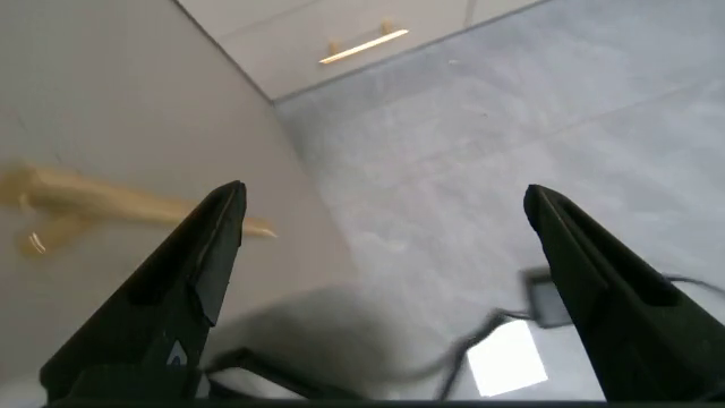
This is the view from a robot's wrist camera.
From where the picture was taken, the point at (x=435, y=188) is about 78.8 cm away.
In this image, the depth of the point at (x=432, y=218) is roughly 78.1 cm.
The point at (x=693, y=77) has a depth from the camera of 74.4 cm.
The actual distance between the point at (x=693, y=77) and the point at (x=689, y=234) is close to 31.7 cm.
